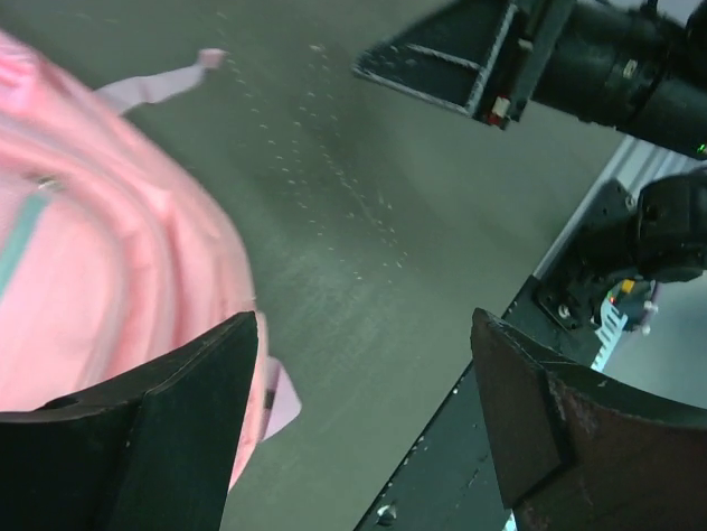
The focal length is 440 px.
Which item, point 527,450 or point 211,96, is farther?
point 211,96

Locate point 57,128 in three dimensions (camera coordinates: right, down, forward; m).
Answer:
(-0.179, -0.083, 0.264)

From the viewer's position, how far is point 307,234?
0.378 m

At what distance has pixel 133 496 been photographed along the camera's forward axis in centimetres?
7.2

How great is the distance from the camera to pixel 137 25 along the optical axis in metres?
0.354

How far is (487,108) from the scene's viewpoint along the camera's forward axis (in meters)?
0.238

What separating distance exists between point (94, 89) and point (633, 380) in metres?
0.597

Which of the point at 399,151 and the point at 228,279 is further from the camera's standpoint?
the point at 399,151

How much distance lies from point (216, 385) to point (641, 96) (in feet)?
0.825

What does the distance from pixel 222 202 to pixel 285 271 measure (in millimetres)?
76

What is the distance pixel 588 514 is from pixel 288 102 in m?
0.382

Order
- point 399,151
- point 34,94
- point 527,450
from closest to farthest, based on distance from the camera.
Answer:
point 527,450 → point 34,94 → point 399,151

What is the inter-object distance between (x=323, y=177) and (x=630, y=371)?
0.402 metres

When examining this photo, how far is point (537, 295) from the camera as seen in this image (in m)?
0.447

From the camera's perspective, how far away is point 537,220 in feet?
1.548

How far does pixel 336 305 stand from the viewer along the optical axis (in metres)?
0.377

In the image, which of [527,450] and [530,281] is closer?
[527,450]

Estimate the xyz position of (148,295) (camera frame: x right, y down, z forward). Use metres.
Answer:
(-0.122, 0.018, 0.259)

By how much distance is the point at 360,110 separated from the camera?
0.416m

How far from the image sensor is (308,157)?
389 millimetres

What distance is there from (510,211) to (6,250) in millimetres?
421

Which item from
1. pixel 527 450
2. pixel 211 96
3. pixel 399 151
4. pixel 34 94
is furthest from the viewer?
pixel 399 151

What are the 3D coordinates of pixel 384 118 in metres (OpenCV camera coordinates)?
(0.030, -0.143, 0.424)
